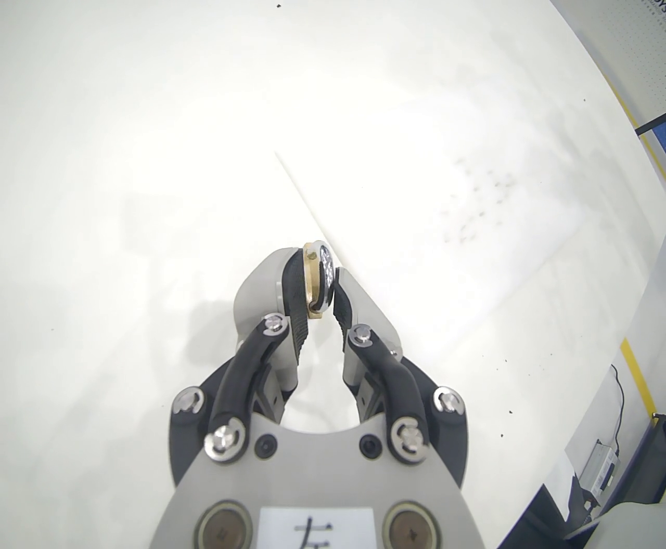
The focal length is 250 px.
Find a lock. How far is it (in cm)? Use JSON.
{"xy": [315, 273], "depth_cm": 12.0}
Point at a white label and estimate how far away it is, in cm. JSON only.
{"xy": [317, 528], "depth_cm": 4.6}
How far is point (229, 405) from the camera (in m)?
0.066
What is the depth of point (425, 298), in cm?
20.2
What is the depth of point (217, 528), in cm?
4.6
